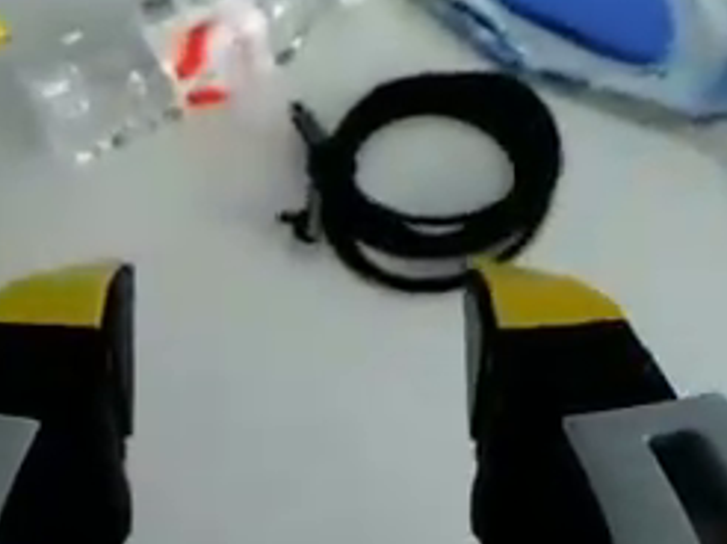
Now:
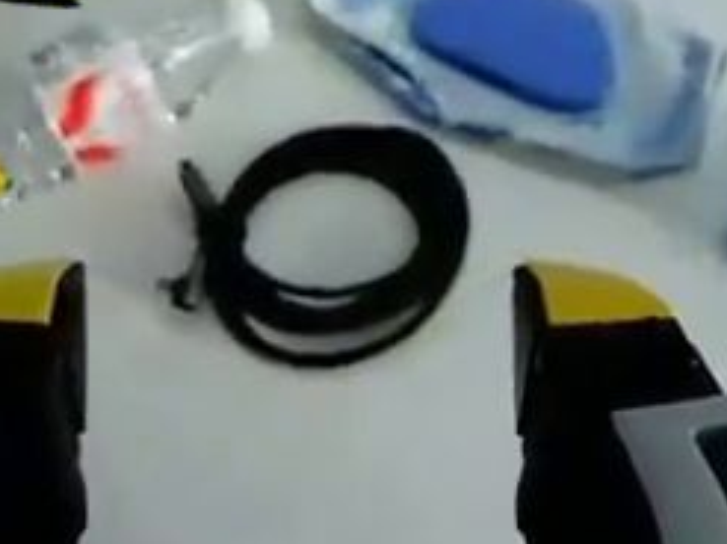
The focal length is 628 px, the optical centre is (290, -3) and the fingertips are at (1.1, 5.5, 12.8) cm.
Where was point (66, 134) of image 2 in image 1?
[181, 77]
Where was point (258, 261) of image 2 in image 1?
[368, 192]
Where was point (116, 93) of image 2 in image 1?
[228, 39]
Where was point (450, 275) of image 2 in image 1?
[542, 210]
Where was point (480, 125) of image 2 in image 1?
[559, 73]
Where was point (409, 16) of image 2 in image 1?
out of view
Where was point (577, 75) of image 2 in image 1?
[643, 31]
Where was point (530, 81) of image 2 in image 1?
[601, 35]
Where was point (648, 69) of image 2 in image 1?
[704, 30]
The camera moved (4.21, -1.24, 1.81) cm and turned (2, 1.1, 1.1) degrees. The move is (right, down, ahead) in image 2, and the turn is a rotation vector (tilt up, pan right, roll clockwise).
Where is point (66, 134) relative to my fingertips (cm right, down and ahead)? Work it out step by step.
In image 1: (181, 77)
Lens distortion: too large to triangulate
Depth by eye ~ 24.8 cm
Right of the camera ~ -9.4 cm
Down from the camera ~ 5.8 cm
From the fingertips = (right, down, depth) - fingertips = (-9.4, 5.8, 24.8) - (1.1, 5.5, 12.8) = (-10.5, 0.3, 12.0) cm
Between the fingers? no
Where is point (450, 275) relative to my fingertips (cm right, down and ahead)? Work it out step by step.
In image 1: (542, 210)
Lens distortion: too large to triangulate
Depth by eye ~ 21.2 cm
Right of the camera ~ 5.9 cm
Down from the camera ~ 10.3 cm
From the fingertips = (right, down, depth) - fingertips = (5.9, 10.3, 21.2) - (1.1, 5.5, 12.8) = (4.8, 4.8, 8.4) cm
Between the fingers? no
